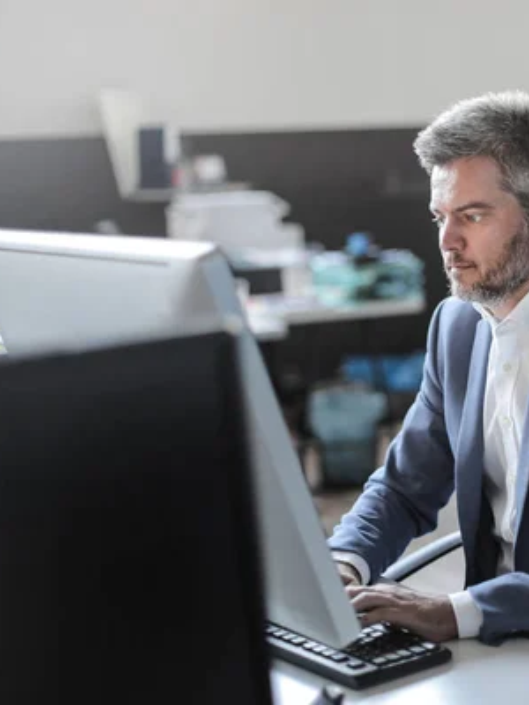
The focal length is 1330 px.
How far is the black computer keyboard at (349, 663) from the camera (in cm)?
148.5
